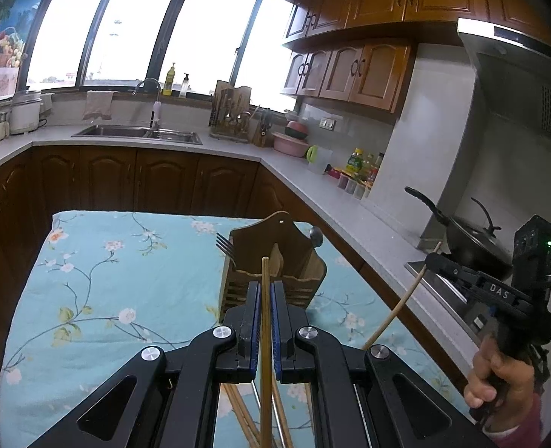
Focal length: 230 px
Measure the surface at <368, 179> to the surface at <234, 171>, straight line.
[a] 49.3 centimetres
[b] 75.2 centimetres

[b]

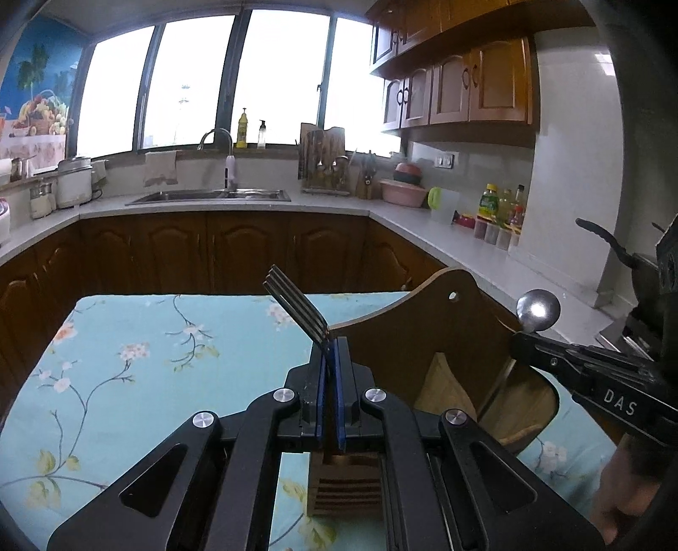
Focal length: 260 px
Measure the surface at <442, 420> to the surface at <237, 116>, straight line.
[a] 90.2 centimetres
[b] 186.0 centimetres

[b]

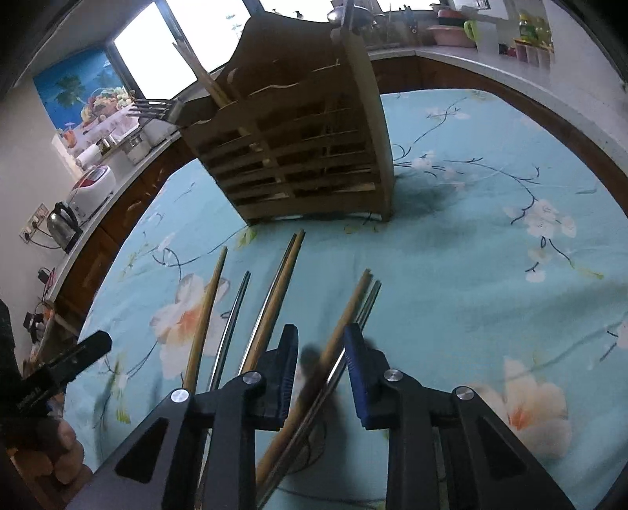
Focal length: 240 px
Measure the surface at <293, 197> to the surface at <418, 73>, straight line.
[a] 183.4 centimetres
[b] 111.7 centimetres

[b]

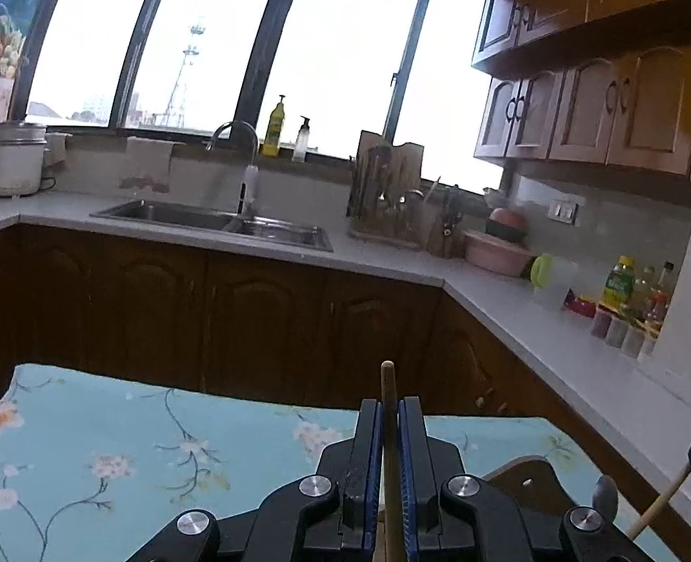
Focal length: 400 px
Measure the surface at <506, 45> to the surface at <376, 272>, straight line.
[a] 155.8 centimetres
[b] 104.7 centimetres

[b]

